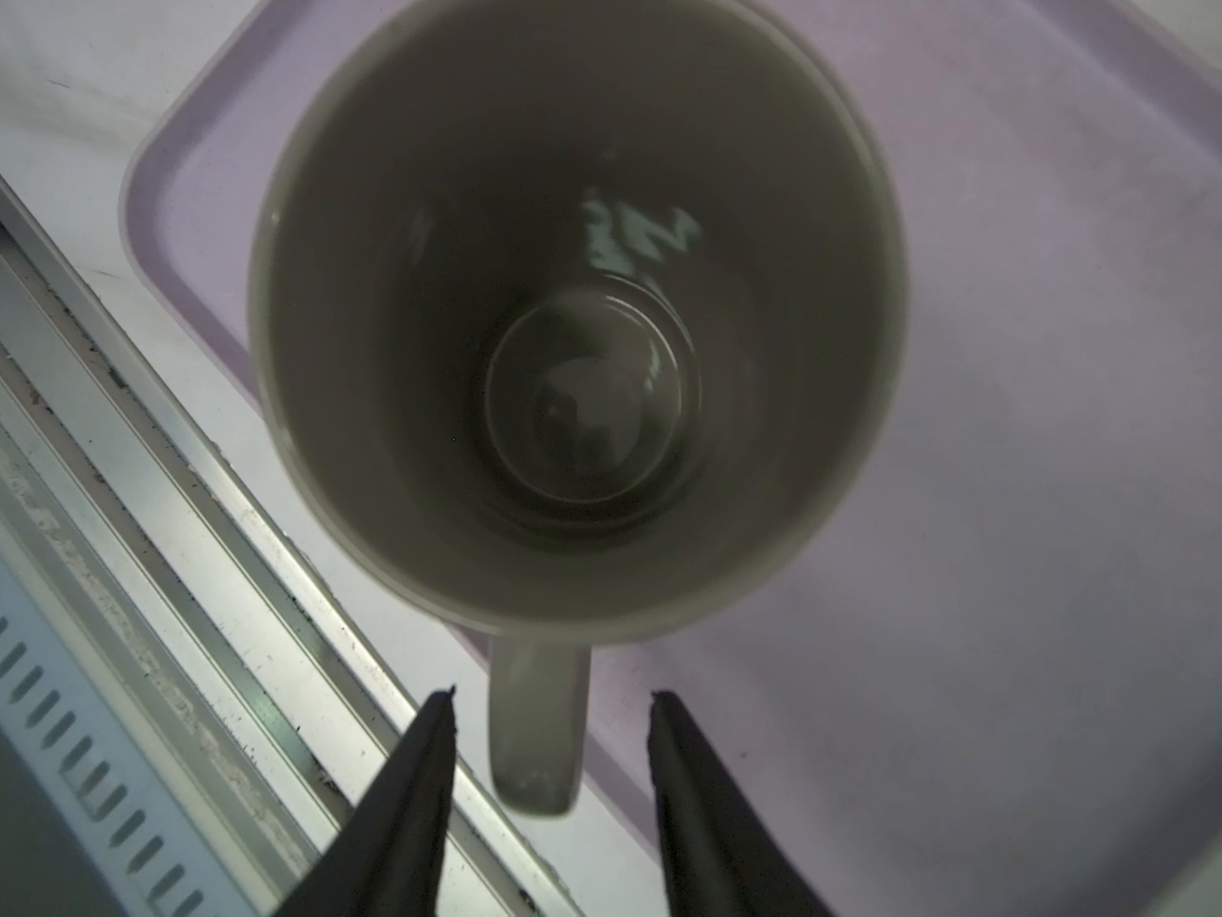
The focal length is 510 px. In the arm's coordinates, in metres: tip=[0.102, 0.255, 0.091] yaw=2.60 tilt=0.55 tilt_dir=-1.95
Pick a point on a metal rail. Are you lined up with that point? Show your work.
Metal rail: pixel (168, 507)
Where the gripper would land: (554, 732)
Gap right in the image ≈ -0.155 m
Gap up in the image ≈ 0.034 m
Image right, in the arm's axes = (cos(yaw), sin(yaw)) = (cos(2.60), sin(2.60)) = (-0.857, 0.516)
Image up, in the arm's axes = (-sin(yaw), cos(yaw)) = (-0.516, -0.857)
Move = gap right × image right + gap up × image up = -0.155 × (-0.857, 0.516) + 0.034 × (-0.516, -0.857) = (0.115, -0.109) m
Target = tip + move = (0.102, 0.255) + (0.115, -0.109) = (0.217, 0.146) m
Distance to move = √(0.115² + (-0.109)²) = 0.158 m
Lined up (within 0.02 m)? 0.158 ≥ 0.02, so no
